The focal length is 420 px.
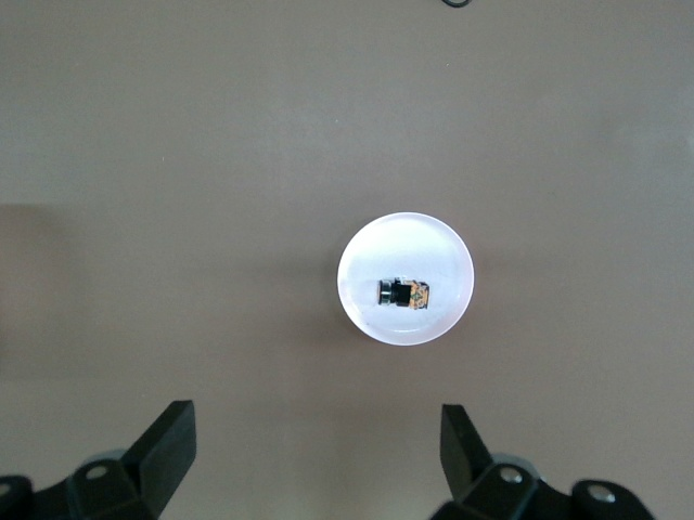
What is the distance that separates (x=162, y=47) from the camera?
1.794 ft

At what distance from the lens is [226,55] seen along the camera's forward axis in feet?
1.796

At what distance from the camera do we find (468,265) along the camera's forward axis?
56.8 cm

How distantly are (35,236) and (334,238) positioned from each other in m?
0.426

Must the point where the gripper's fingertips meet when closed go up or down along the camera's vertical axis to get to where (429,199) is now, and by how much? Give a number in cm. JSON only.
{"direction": "up", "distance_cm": 14.4}

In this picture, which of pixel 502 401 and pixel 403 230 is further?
pixel 502 401

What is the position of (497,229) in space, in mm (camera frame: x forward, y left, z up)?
(576, -203, 45)

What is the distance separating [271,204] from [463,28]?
13.36 inches

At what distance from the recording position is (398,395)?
0.618m

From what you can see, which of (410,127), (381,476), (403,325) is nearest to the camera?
(410,127)

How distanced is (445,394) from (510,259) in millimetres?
218

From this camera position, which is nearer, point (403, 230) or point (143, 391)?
point (403, 230)

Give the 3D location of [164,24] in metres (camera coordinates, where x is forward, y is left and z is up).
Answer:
(0.543, 0.242, 0.310)

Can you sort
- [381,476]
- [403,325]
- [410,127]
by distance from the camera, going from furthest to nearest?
1. [381,476]
2. [403,325]
3. [410,127]

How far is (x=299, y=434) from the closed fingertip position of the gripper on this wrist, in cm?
51.2

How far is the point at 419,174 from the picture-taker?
0.567 meters

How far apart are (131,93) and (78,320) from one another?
33.2cm

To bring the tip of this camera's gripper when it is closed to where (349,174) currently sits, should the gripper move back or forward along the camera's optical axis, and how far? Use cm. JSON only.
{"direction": "forward", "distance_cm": 40.5}

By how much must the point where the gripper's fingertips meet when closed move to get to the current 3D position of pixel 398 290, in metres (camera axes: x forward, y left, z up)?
(0.399, -0.076, 0.021)

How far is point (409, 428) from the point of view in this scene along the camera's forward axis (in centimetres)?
62.5

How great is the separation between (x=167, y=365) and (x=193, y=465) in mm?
165

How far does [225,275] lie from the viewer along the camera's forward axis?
594mm

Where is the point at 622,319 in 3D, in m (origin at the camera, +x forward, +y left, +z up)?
(0.592, -0.389, -0.081)

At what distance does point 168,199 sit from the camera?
1.898 feet

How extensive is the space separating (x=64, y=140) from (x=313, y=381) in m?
0.483

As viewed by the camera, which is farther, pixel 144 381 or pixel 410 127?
pixel 144 381

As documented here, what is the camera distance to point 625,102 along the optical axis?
1.793 feet
